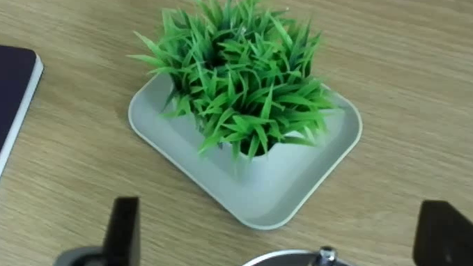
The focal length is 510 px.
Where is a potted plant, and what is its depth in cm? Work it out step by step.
Position in the image: (233, 50)
Endpoints: (169, 116), (311, 32)
Apparent span = √((311 − 169)² + (116 − 32)²) = 165 px
True span ≈ 9.0 cm
Depth = focal length × true span / apparent span = 510 × 9.0 / 165 = 27.8 cm
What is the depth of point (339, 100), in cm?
34.4
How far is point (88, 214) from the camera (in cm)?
34.3
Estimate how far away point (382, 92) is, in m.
0.355
